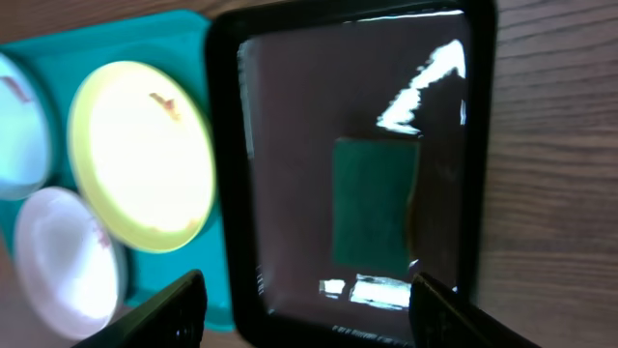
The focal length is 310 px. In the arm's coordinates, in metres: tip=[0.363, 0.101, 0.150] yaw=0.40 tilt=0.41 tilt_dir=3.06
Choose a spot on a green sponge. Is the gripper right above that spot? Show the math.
Green sponge: pixel (374, 163)
Going straight down, the gripper lands at: (374, 182)
Gap right in the image ~ -0.001 m
Gap up in the image ~ 0.012 m
Image right, in the arm's axes = (cos(yaw), sin(yaw)) = (cos(0.40), sin(0.40)) = (0.921, 0.389)
Image up, in the arm's axes = (-sin(yaw), cos(yaw)) = (-0.389, 0.921)
Move = gap right * image right + gap up * image up = -0.001 * (0.921, 0.389) + 0.012 * (-0.389, 0.921) = (-0.006, 0.011) m
Goal = tip + move = (0.363, 0.101) + (-0.006, 0.011) = (0.357, 0.112) m
Distance to move = sqrt((-0.006)**2 + 0.011**2) = 0.013 m
Lined up (within 0.02 m)? 0.013 < 0.02, so yes
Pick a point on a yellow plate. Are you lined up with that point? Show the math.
Yellow plate: pixel (140, 148)
Going straight down, the gripper lands at: (374, 182)
Gap right in the image ~ -0.242 m
Gap up in the image ~ 0.002 m
Image right, in the arm's axes = (cos(yaw), sin(yaw)) = (cos(0.40), sin(0.40)) = (0.921, 0.389)
Image up, in the arm's axes = (-sin(yaw), cos(yaw)) = (-0.389, 0.921)
Move = gap right * image right + gap up * image up = -0.242 * (0.921, 0.389) + 0.002 * (-0.389, 0.921) = (-0.224, -0.092) m
Goal = tip + move = (0.363, 0.101) + (-0.224, -0.092) = (0.139, 0.009) m
Distance to move = sqrt((-0.224)**2 + (-0.092)**2) = 0.242 m
Lined up (within 0.02 m)? 0.242 >= 0.02, so no
